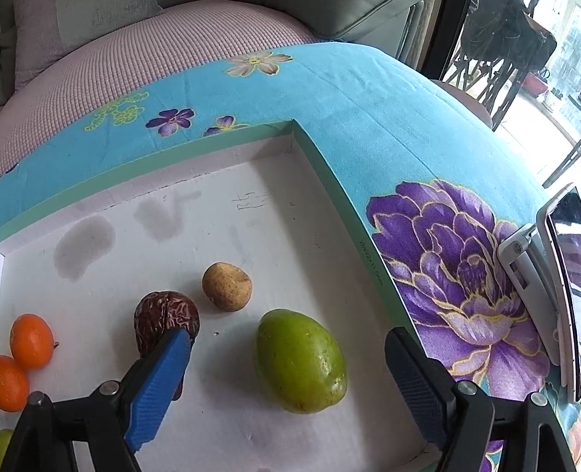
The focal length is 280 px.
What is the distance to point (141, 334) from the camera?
0.381ft

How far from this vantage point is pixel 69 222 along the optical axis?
0.174 meters

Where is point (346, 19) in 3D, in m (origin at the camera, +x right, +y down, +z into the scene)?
(0.094, -0.361, 0.358)

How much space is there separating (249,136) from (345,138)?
0.264 ft

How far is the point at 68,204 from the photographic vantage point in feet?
0.537

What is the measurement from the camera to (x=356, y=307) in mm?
152

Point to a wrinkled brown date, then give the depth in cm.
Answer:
(165, 315), 11.7 cm

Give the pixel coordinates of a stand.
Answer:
(534, 290)

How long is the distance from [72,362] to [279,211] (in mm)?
170

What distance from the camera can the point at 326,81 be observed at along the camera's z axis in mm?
272

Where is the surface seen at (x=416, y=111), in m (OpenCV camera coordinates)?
(0.127, -0.128, 0.246)

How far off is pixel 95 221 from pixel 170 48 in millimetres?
316

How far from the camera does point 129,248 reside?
6.53 inches

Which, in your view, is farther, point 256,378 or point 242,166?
point 242,166

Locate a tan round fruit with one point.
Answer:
(226, 286)

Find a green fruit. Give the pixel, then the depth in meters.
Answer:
(300, 361), 0.105 meters

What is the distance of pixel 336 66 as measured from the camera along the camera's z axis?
0.294 m

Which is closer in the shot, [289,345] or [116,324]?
[289,345]

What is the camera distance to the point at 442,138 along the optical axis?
22.5 cm

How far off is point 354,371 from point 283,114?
21.1 centimetres

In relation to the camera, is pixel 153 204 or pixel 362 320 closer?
pixel 362 320
